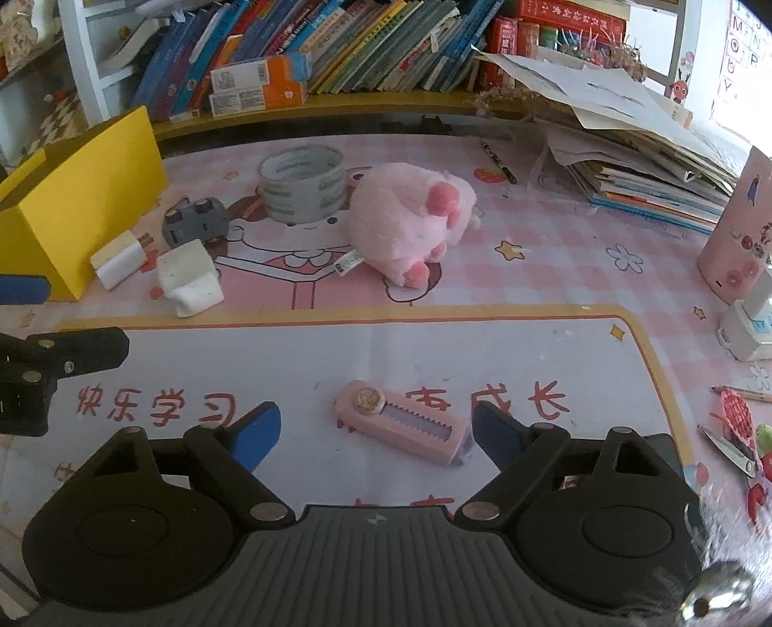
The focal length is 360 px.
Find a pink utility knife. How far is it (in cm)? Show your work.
Pixel: (402, 422)
Edges: (393, 446), (411, 399)
Apparent size = sqrt((411 - 393)^2 + (446 - 399)^2) = 50 px
Real size: about 2.6 cm
Depth = focal length * real size / apparent size = 360 * 2.6 / 50 = 18.7 cm
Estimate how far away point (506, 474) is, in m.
0.068
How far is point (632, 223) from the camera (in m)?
0.319
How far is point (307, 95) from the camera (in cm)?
45.5
